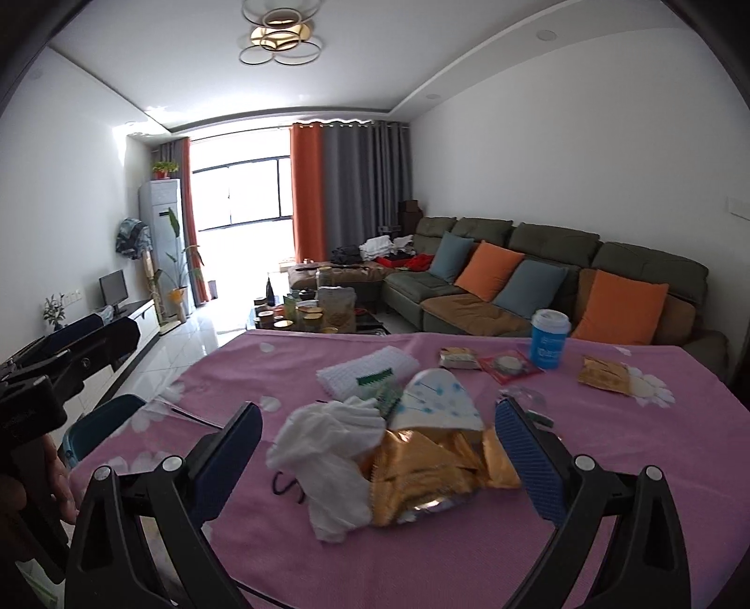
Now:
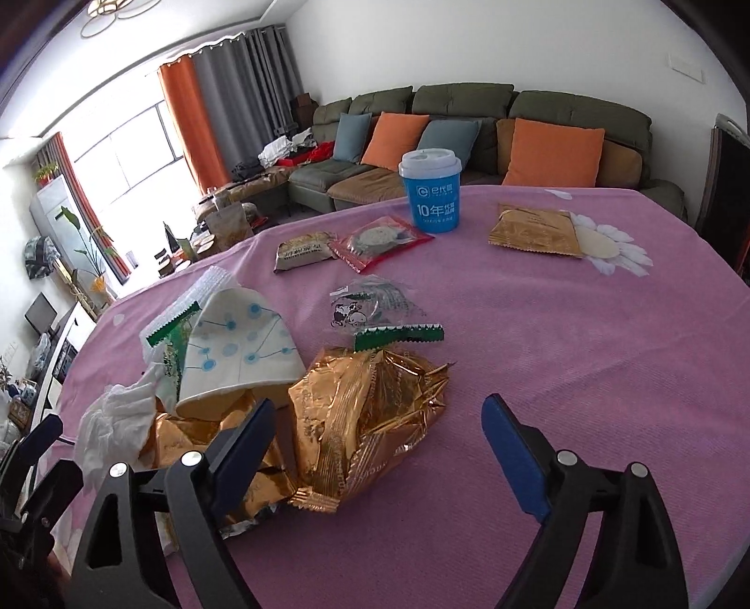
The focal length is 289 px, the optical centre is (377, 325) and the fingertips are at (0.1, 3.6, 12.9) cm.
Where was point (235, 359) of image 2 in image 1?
[445, 412]
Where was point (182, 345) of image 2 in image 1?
[390, 393]
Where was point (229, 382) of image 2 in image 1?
[445, 423]
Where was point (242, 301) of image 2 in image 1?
[447, 380]
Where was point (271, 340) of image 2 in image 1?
[466, 407]
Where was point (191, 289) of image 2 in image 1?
[373, 356]
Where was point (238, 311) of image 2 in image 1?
[445, 385]
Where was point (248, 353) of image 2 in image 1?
[453, 411]
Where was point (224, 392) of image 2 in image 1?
[442, 428]
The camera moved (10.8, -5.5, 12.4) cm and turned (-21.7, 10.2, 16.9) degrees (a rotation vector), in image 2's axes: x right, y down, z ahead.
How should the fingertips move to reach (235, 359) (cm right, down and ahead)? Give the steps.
Match in image 1: (445, 412)
Lens distortion: too large to triangulate
Depth by eye ≈ 15.6 cm
Right of the camera ≈ -8.5 cm
Down from the camera ≈ 2.0 cm
From the fingertips = (right, down, depth) − fingertips = (-8.5, 2.0, 15.6) − (0.1, 3.6, 12.9) = (-8.6, -1.6, 2.7) cm
Between the fingers? no
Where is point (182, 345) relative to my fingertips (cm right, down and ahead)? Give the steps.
Match in image 1: (390, 393)
Lens distortion: too large to triangulate
Depth by eye ≈ 17.1 cm
Right of the camera ≈ -13.9 cm
Down from the camera ≈ 1.5 cm
From the fingertips = (right, down, depth) − fingertips = (-13.9, 1.5, 17.1) − (0.1, 3.6, 12.9) = (-14.0, -2.1, 4.2) cm
Between the fingers? no
